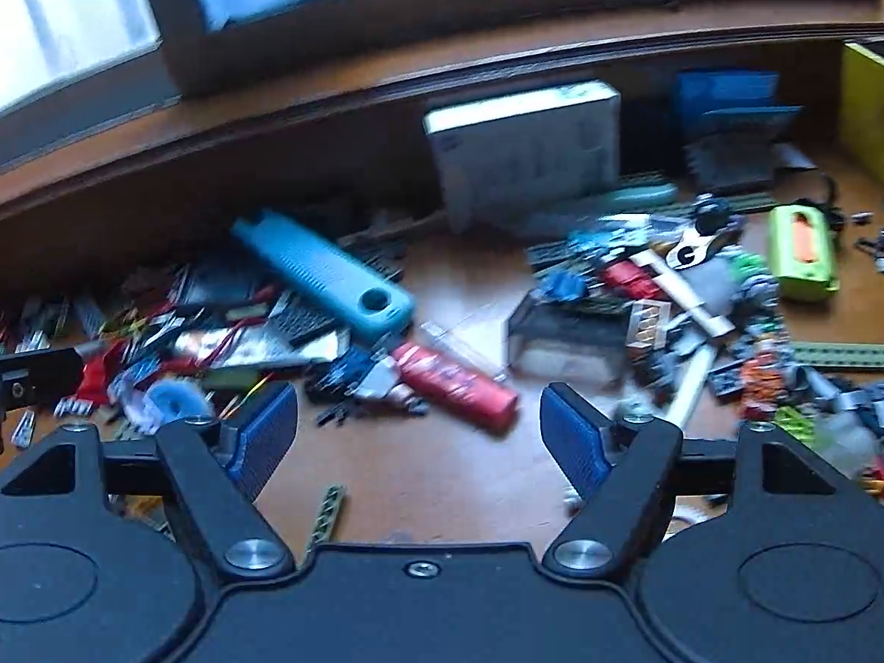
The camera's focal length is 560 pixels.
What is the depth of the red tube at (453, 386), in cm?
26.9
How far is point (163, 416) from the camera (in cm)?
27.3
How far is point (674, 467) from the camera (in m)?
0.077
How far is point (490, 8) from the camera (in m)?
0.425
